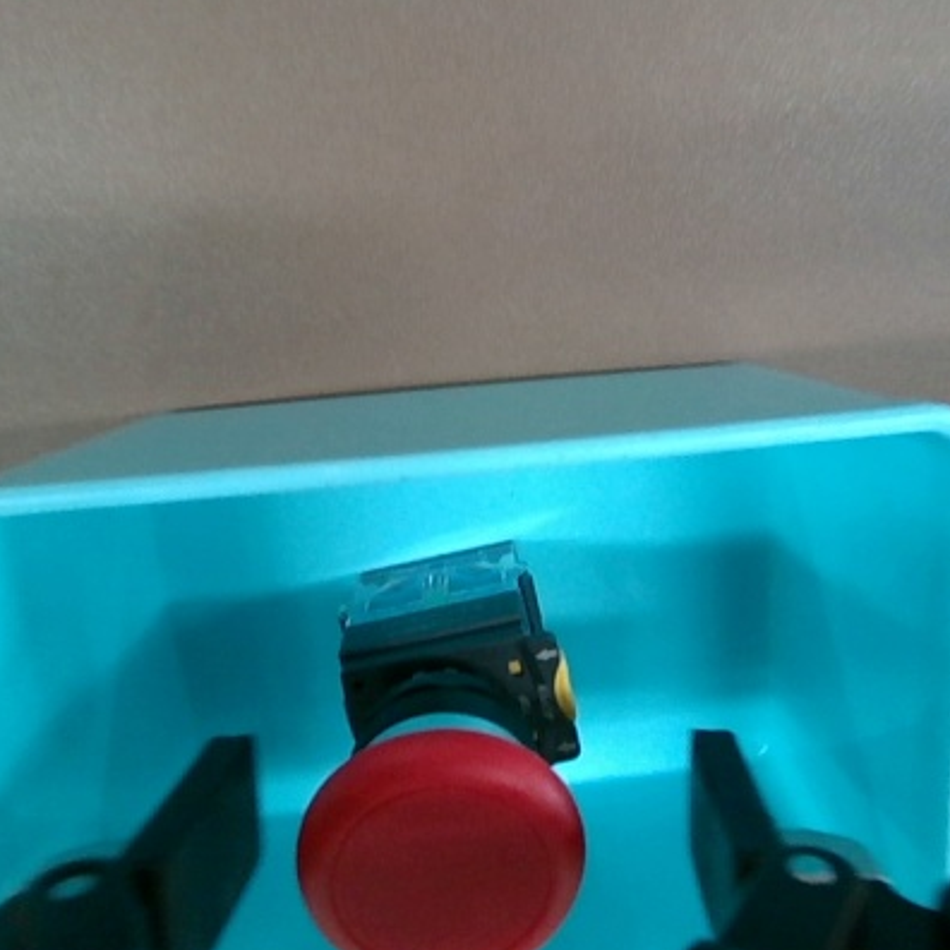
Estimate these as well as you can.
1. Please say distance from gripper finger tip until the red button.
A. 0.6 centimetres
B. 1.2 centimetres
C. 4.9 centimetres
D. 2.5 centimetres
C
